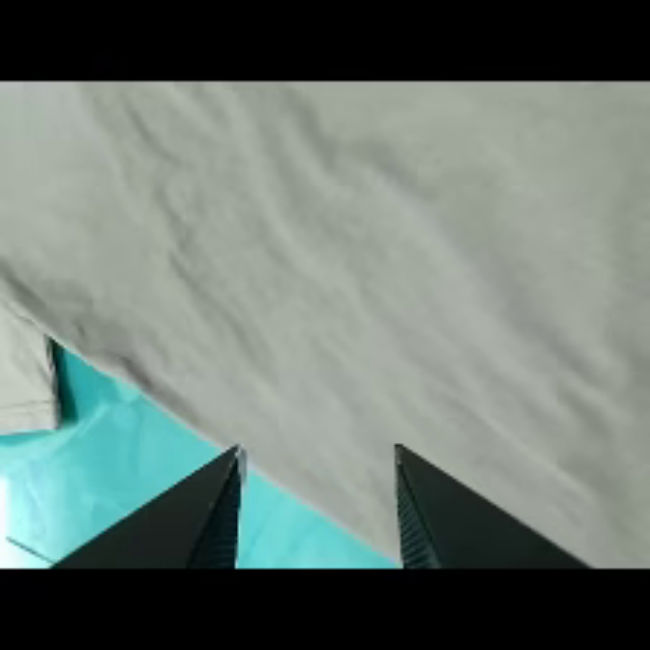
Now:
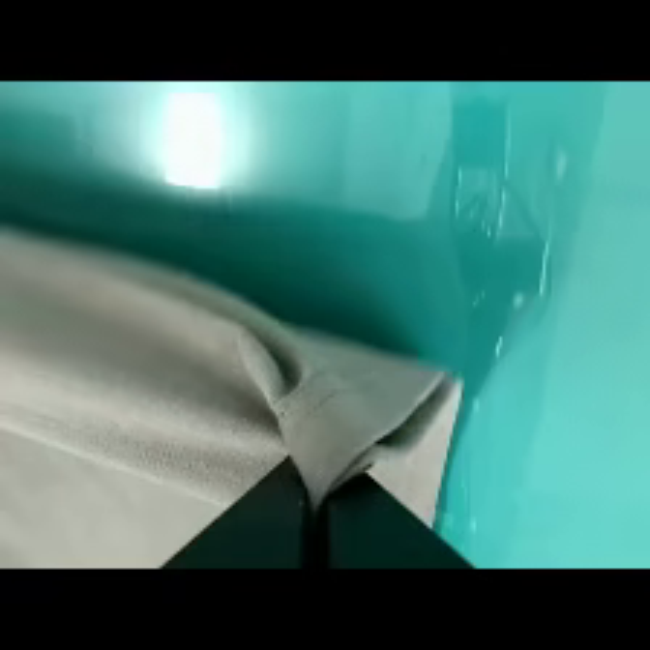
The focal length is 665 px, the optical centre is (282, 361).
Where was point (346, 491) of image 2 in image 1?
on the gripper
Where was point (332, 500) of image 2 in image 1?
on the gripper
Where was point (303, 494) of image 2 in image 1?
on the gripper
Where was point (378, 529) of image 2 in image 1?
on the gripper
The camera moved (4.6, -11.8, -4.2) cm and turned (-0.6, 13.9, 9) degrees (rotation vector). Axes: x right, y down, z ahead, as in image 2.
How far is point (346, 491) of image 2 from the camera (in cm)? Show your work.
Same point in image 1: it moves with the camera, so can't triangulate
Estimated depth: about 13.8 cm
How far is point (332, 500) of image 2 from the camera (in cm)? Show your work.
Same point in image 1: it moves with the camera, so can't triangulate
Estimated depth: about 14.0 cm
